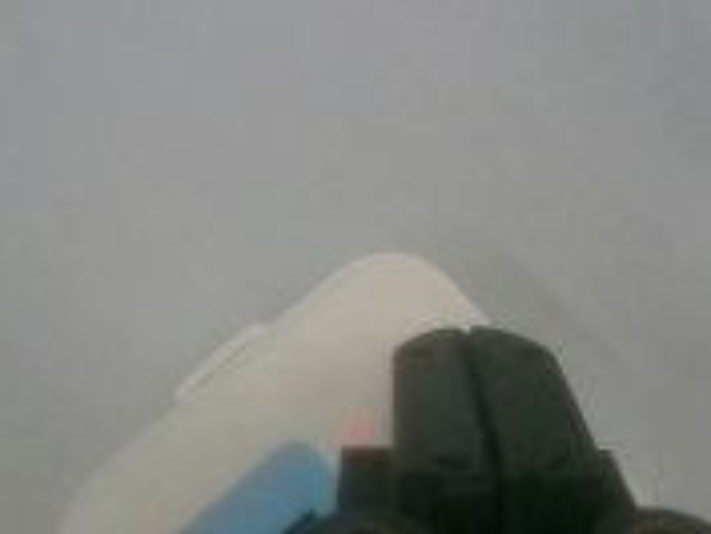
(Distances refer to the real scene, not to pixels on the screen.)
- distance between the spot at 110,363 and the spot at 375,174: 6.0 centimeters
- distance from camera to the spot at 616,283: 15.6 centimeters
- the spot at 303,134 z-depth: 16.9 centimeters
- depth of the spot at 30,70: 17.7 centimeters
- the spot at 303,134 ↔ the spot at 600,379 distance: 7.1 centimeters
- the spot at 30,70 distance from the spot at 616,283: 12.0 centimeters
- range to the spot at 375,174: 16.6 centimeters
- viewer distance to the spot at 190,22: 17.7 centimeters
